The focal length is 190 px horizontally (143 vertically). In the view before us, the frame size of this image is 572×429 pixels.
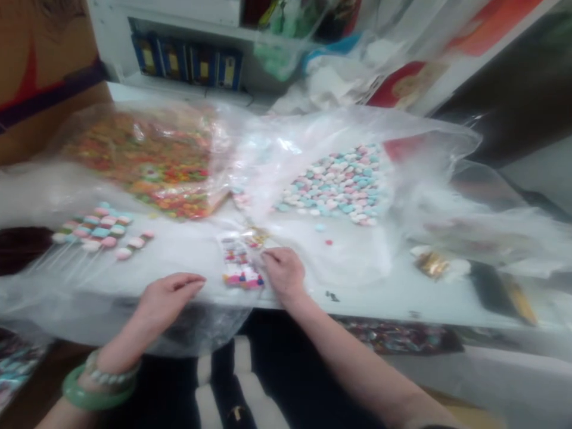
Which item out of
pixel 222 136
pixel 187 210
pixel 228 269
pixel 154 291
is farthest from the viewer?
pixel 222 136

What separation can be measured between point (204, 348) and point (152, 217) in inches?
14.10

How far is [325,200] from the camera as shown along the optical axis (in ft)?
2.087

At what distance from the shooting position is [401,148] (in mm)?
664

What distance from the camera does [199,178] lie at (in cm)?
50.0

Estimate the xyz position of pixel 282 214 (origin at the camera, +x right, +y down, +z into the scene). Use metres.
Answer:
(-0.016, 0.000, 0.540)

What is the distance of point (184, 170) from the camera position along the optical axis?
0.515 m

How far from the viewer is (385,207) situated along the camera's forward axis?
65.7 cm

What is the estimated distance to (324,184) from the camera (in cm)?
65.5

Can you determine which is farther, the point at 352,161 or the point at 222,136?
the point at 352,161

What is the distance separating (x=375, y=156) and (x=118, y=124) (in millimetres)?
796

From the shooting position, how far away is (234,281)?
0.374 meters

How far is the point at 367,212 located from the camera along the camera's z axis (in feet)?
2.126

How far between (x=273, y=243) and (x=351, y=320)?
1.503 feet

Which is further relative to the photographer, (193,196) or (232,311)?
(193,196)

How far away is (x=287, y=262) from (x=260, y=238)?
133mm

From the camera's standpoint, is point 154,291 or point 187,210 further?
point 187,210

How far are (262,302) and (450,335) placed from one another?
30.68 inches

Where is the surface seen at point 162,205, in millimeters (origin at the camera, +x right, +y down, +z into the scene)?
(-300, -29, 409)

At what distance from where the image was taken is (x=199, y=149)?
0.562m

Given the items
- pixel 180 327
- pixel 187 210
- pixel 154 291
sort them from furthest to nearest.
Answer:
pixel 187 210 → pixel 180 327 → pixel 154 291

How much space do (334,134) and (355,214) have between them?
30.4 centimetres

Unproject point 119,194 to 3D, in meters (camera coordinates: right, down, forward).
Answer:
(-0.406, -0.068, 0.386)
